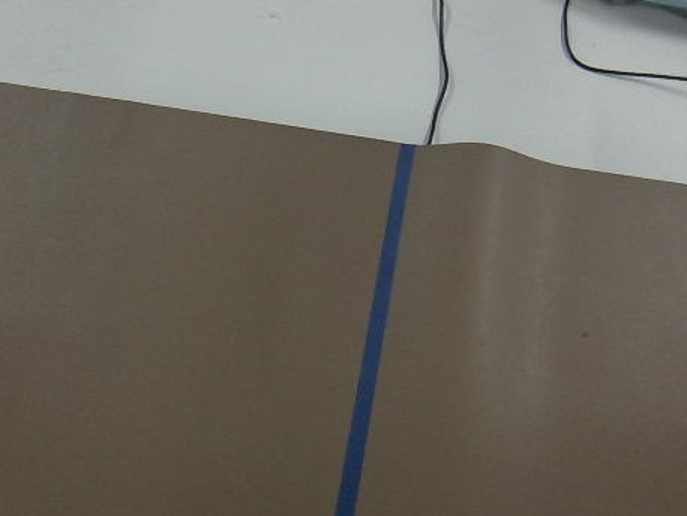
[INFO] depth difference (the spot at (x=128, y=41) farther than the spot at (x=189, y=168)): 7.9 inches
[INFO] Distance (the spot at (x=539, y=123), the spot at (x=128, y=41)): 15.0 inches
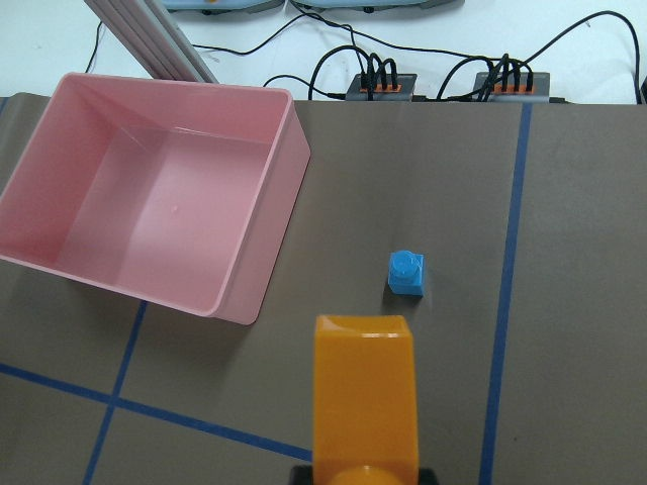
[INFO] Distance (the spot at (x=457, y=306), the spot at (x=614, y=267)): 5.7 inches
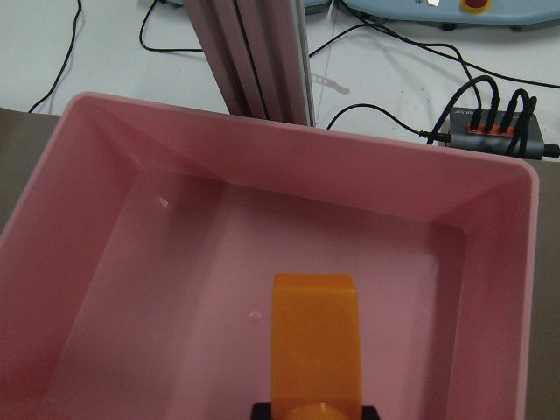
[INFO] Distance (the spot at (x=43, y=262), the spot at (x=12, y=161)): 7.2 inches
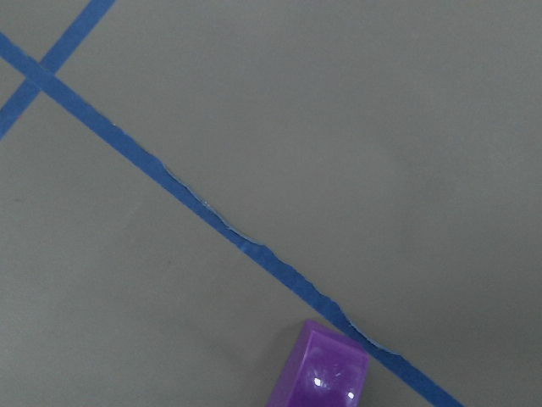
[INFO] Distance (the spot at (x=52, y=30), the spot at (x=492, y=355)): 11.2 inches
